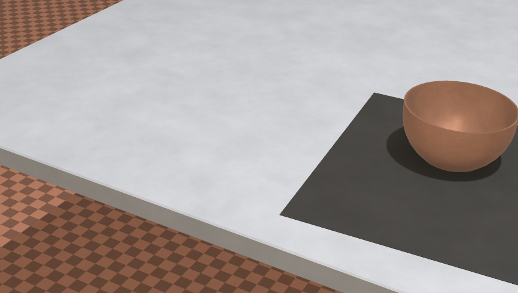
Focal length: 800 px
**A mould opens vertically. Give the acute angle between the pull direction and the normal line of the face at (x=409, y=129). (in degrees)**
80

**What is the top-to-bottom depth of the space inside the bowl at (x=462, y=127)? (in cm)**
6.3

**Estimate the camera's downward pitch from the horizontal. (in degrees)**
31

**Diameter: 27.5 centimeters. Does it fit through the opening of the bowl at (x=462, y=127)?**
nope

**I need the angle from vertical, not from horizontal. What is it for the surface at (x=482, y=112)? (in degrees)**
16

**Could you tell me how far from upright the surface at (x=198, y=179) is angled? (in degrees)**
90

